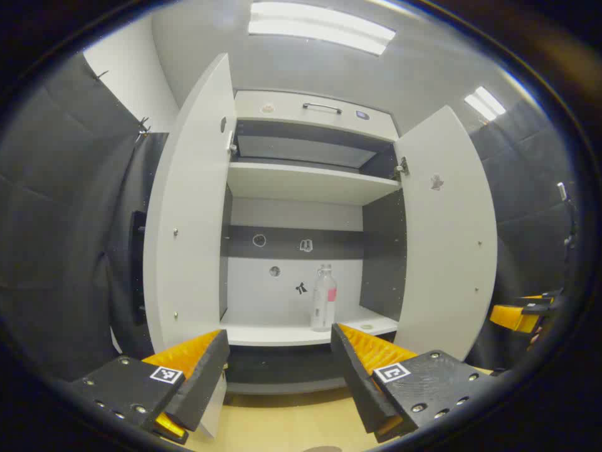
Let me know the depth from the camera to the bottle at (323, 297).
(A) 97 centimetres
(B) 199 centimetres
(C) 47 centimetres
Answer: (C) 47 centimetres
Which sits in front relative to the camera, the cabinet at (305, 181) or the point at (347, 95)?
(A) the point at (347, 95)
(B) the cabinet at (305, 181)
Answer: (B) the cabinet at (305, 181)
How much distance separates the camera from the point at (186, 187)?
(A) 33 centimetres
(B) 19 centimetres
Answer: (B) 19 centimetres
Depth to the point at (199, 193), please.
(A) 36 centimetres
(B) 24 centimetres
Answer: (B) 24 centimetres
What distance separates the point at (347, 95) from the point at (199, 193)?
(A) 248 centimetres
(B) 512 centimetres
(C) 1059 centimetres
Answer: (A) 248 centimetres
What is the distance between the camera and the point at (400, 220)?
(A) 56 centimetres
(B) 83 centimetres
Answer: (A) 56 centimetres
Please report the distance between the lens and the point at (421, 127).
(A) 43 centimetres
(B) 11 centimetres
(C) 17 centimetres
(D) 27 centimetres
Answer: (A) 43 centimetres
